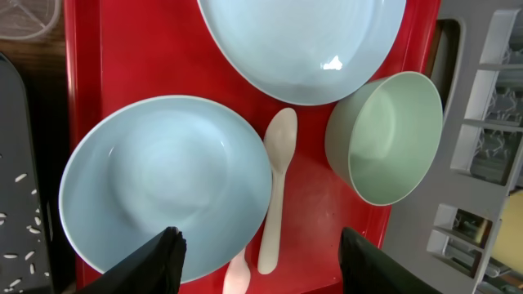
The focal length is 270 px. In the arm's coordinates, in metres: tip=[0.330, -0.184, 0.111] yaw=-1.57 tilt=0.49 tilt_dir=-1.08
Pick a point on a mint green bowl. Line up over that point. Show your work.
Mint green bowl: pixel (386, 121)
Spot straight below the gripper: (193, 159)
Offset right in the picture ≈ 0.199 m
Offset up in the picture ≈ 0.020 m
Picture right, in the arm's axes = (cos(yaw), sin(yaw)) = (cos(-1.57), sin(-1.57)) = (0.001, -1.000)
Picture up, in the arm's axes = (-sin(yaw), cos(yaw)) = (1.000, 0.001)
Move = offset right · picture right + offset up · picture up = 0.199 · (0.001, -1.000) + 0.020 · (1.000, 0.001) = (0.020, -0.199) m
Target = tip + move = (0.330, -0.184) + (0.020, -0.199) = (0.350, -0.383) m
Distance to move = √(0.020² + (-0.199)²) = 0.200 m
Lined up before the move (within 0.02 m)? 0.200 ≥ 0.02, so no
